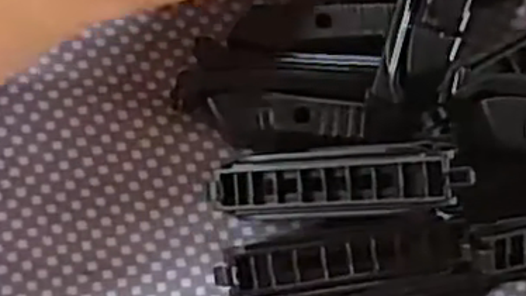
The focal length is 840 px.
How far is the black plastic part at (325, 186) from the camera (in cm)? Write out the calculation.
Edge pixels: (209, 190), (473, 177)
True size ≈ 7.9 cm
Size in the image = √((473 − 209)² + (190 − 177)²) = 264 px
Depth = focal length × true size ÷ size in the image = 840 × 7.9 ÷ 264 = 25.1 cm
